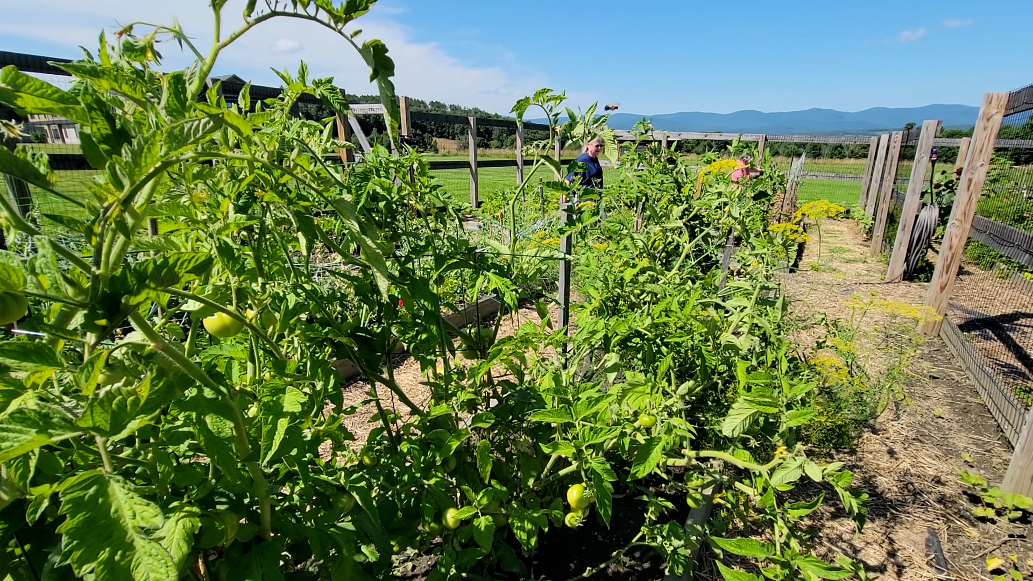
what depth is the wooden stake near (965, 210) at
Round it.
I'd say 362 centimetres.
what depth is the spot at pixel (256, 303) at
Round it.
I'd say 176 centimetres.
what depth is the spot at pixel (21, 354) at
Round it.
I'd say 150 centimetres.
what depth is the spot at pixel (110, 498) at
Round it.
I'd say 151 centimetres.
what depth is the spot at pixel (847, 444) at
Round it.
I'd say 281 centimetres.
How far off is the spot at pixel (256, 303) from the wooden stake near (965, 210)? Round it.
Approximately 387 centimetres.
